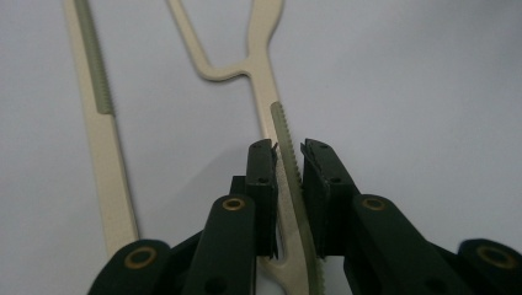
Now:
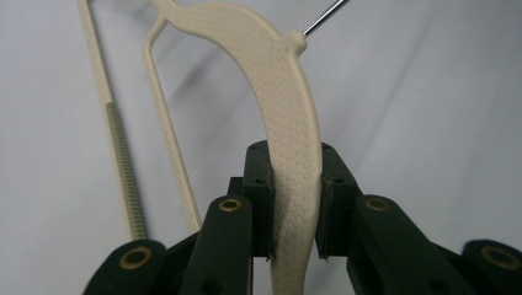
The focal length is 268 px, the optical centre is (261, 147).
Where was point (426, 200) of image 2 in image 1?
[380, 73]
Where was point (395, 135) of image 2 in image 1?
[367, 21]
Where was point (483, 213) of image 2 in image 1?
[427, 91]
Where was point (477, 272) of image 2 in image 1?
on the gripper
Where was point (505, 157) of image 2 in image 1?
[457, 55]
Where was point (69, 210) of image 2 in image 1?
[26, 20]
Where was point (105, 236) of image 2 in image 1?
[60, 48]
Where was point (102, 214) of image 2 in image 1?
[62, 30]
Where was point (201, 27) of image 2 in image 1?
out of view
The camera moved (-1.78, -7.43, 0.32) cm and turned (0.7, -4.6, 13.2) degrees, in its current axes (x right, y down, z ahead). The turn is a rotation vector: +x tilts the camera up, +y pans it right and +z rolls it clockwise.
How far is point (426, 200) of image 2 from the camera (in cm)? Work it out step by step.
Same point in image 1: (380, 73)
Lens distortion: small
Corrected for the turn = (380, 73) rotated by (-0.7, 4.6, -13.2) degrees = (385, 45)
Disparity in y = 45 - 200 = -155 px
Pixels from centre = 45 - 147 = -102 px
Depth = (focal length · move down - pixels from centre · move ahead) / disparity = (268 · (-7.43) - (-102) · 0.32) / (-155) = (-1991.24 - (-32.64)) / (-155) = -1958.6 / (-155) = 12.6 cm
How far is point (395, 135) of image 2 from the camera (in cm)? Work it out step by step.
Same point in image 1: (367, 21)
Lens distortion: small
Corrected for the turn = (367, 21) rotated by (-0.7, 4.6, -13.2) degrees = (359, -3)
Disparity in y = -3 - 135 = -138 px
Pixels from centre = -3 - 147 = -150 px
Depth = (focal length · move down - pixels from centre · move ahead) / disparity = (268 · (-7.43) - (-150) · 0.32) / (-138) = (-1991.24 - (-48)) / (-138) = -1943.24 / (-138) = 14.1 cm
